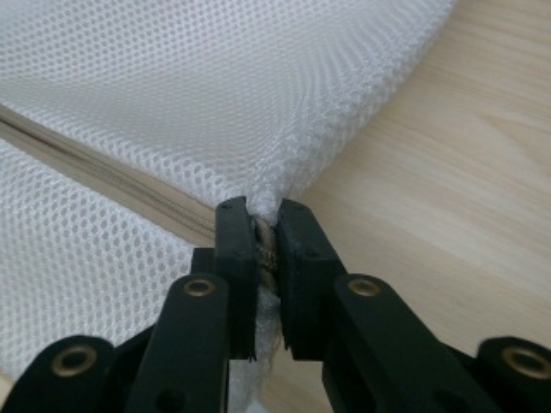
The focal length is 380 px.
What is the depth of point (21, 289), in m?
0.163
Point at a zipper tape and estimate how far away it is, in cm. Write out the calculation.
Location: (76, 162)
Edges: (55, 170), (72, 139)
Size in pixels = √((72 - 55)² + (170 - 139)²) = 35 px
True size ≈ 1.7 cm
Depth = focal length × true size / size in pixels = 380 × 1.7 / 35 = 18.5 cm
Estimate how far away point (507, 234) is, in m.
0.159
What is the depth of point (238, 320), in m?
0.077
